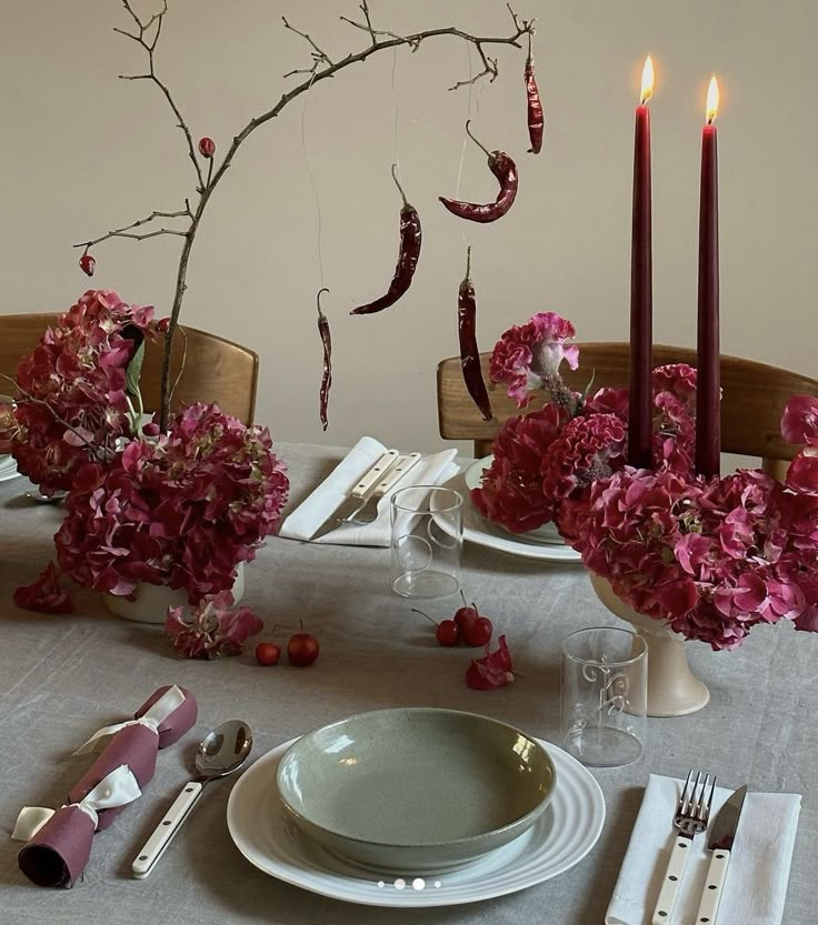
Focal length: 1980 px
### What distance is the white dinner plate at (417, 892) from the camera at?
The camera is 1.44 metres from the white dinner plate at (417, 892).

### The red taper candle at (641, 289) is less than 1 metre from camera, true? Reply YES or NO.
NO

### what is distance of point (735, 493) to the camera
1.57 metres from the camera.

